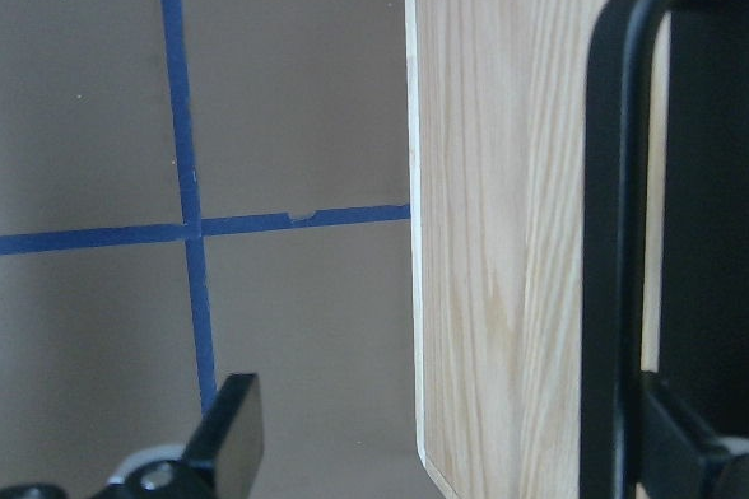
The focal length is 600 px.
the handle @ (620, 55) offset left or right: Right 1.4 in
